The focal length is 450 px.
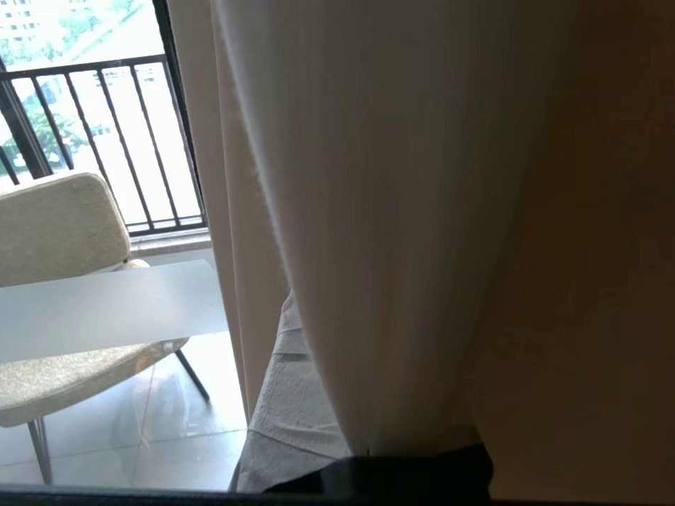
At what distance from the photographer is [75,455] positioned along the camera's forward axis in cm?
145.4

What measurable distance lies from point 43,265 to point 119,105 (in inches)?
24.24

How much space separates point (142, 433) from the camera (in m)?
1.506

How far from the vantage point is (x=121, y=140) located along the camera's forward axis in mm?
1680

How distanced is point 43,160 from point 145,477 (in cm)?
121.1

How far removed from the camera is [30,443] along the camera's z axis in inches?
58.24

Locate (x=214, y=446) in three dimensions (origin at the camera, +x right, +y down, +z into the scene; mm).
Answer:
(-396, 629, 1460)

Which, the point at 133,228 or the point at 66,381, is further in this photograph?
the point at 133,228

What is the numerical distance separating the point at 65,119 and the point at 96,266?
550 mm

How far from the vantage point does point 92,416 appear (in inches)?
61.22

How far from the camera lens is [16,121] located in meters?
1.590

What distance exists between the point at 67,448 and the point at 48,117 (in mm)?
1149

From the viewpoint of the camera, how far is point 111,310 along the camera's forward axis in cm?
32.6

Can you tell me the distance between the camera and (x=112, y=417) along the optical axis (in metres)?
1.549

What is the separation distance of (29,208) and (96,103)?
443mm

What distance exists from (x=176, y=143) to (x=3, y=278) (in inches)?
29.27

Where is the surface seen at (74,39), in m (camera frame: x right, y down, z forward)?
(-0.867, -0.707, 1.476)

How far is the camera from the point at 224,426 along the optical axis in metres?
1.515

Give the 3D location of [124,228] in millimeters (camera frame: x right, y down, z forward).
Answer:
(-760, -84, 1609)
